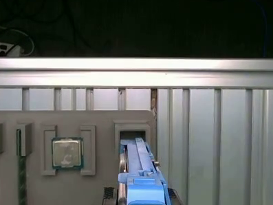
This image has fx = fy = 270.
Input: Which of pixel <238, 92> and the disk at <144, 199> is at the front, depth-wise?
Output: The disk at <144, 199>
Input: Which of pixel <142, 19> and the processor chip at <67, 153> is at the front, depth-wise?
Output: The processor chip at <67, 153>
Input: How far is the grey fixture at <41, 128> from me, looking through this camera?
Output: About 319 millimetres
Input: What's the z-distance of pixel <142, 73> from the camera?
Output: About 338 millimetres
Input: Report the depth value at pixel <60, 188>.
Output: About 329 millimetres
